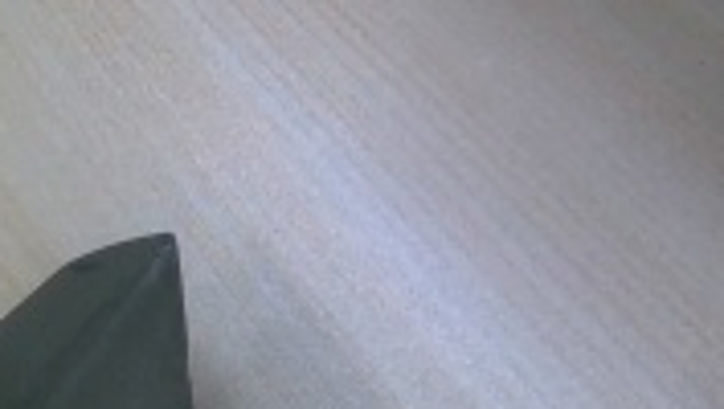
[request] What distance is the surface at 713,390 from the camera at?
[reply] 99mm
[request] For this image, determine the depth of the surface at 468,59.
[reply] 127mm
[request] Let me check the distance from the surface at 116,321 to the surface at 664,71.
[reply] 83mm
